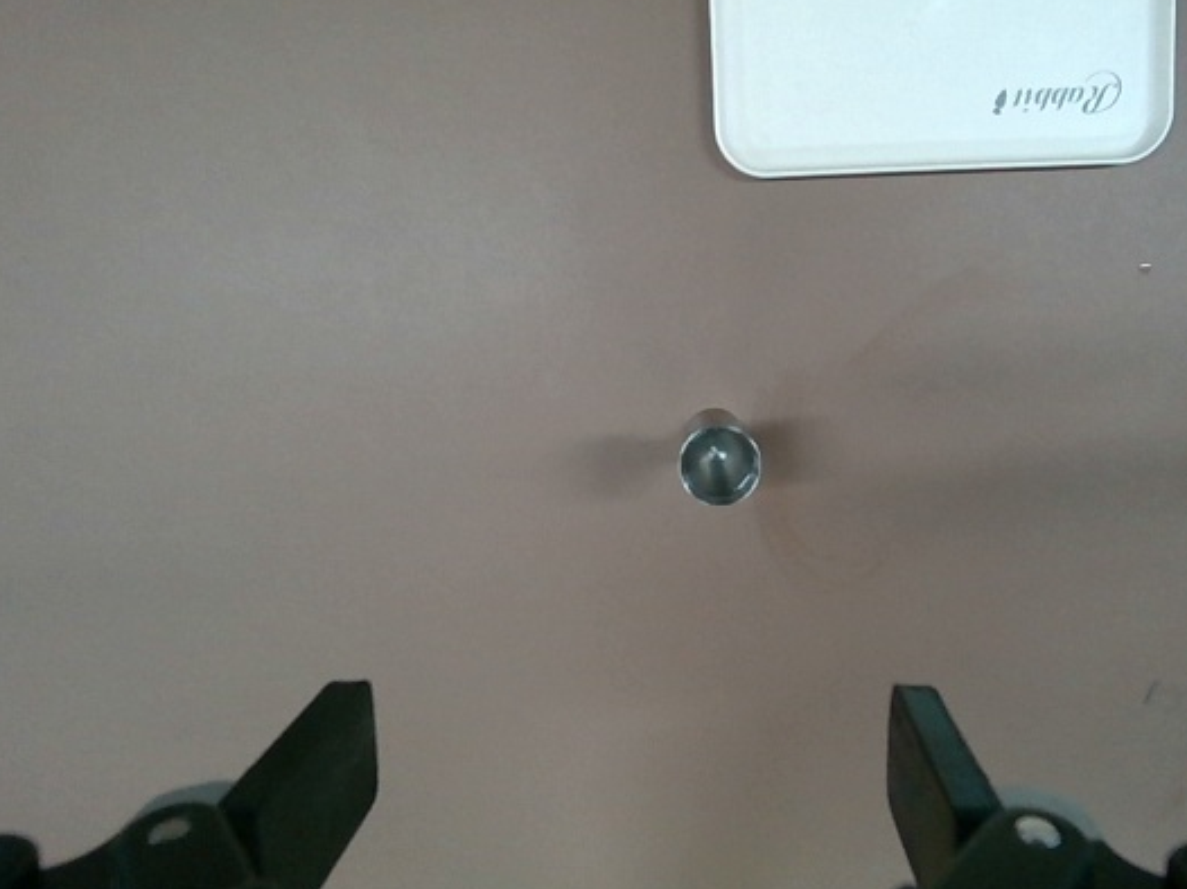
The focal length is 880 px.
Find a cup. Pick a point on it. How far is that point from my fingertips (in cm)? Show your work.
Where the fingertips would meet: pixel (631, 737), depth ~ 16.4 cm
Cup: pixel (718, 465), depth ~ 50.8 cm
Ahead = object depth - fingertip depth = 50.8 - 16.4 = 34.4 cm
Right of the fingertips ~ 2.9 cm
Down from the fingertips ~ -2.8 cm
Straight-line distance = sqrt(ahead**2 + right**2 + down**2) = sqrt(34.4**2 + 2.9**2 + (-2.8)**2) = 34.6 cm
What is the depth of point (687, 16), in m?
0.582
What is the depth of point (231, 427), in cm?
61.3
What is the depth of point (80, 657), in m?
0.633
